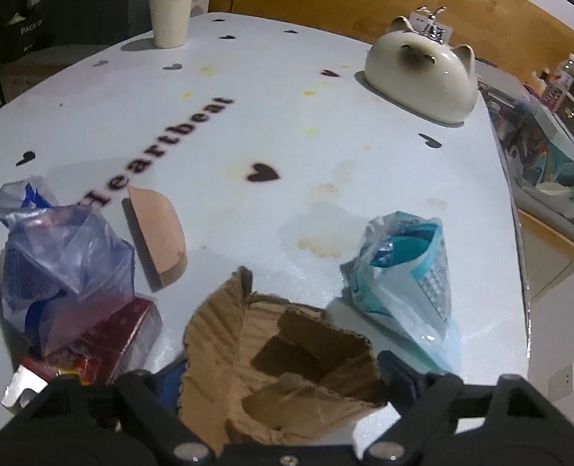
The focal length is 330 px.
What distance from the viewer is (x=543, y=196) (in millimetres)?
747

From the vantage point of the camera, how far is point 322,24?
119.9cm

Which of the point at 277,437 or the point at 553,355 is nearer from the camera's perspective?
the point at 277,437

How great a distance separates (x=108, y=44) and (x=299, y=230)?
149.6cm

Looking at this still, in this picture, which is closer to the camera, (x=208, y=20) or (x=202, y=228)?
(x=202, y=228)

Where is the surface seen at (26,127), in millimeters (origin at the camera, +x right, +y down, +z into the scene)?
(-328, -147, 311)

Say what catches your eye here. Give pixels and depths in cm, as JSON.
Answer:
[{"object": "pinkish wedge-shaped block", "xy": [157, 237], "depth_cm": 20.1}, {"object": "light blue wrapper bag", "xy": [410, 273], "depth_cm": 14.9}]

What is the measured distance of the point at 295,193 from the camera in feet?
0.884

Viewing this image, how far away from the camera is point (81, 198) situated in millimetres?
237

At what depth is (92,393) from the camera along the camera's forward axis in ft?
0.234

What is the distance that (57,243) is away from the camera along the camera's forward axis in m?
0.108

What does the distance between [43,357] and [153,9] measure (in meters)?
0.564

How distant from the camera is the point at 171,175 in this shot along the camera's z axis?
26.6 centimetres

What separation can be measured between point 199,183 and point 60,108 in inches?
10.63

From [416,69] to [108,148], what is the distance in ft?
1.280

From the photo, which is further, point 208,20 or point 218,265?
point 208,20

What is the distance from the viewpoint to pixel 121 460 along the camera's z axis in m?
0.044

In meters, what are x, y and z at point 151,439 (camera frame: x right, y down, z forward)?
(-0.028, 0.041, 0.054)
